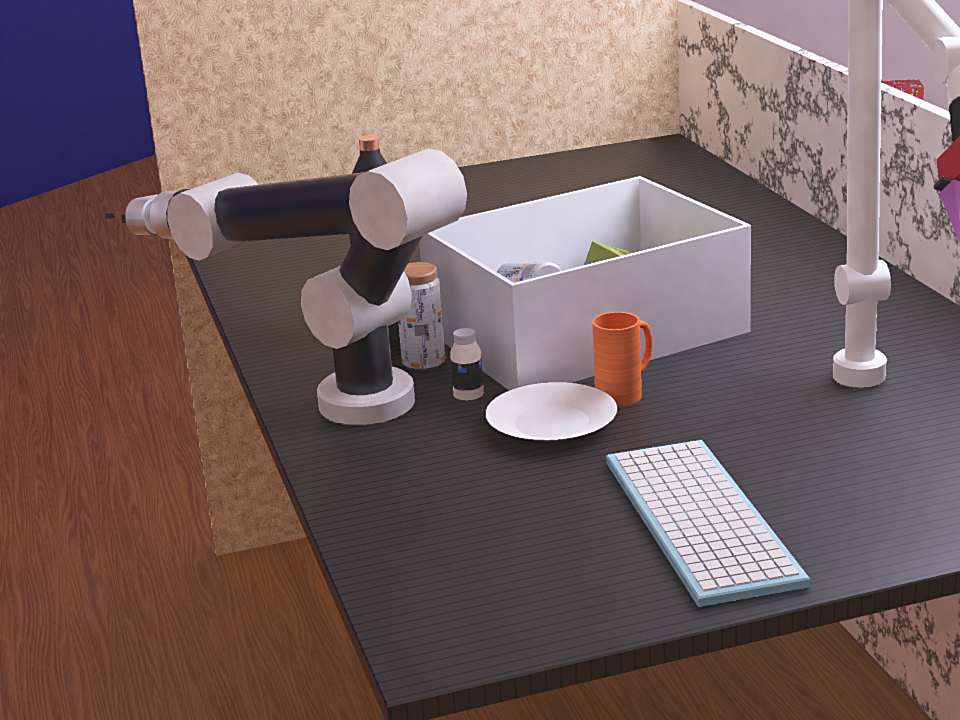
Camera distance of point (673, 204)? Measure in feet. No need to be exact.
8
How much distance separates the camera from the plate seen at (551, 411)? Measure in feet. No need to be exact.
7
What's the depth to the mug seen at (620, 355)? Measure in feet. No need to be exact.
7
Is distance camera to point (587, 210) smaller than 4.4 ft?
no
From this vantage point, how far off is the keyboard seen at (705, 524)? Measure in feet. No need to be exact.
6
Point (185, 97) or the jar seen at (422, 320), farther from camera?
point (185, 97)
